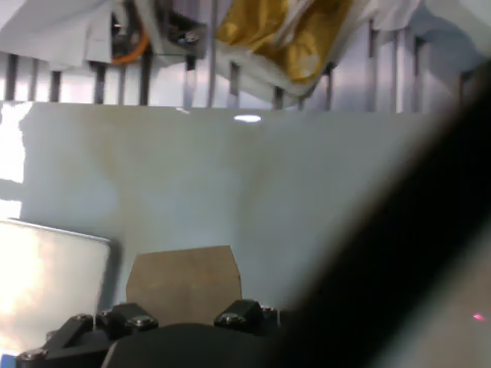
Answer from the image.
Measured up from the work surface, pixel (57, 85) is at zero centimetres.
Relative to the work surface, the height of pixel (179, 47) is two centimetres.
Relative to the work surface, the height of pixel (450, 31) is three centimetres.
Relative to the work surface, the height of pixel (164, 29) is four centimetres.
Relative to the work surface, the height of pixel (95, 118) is zero centimetres.
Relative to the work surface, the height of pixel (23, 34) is three centimetres.
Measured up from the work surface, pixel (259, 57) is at four centimetres.
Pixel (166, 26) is four centimetres above the work surface.
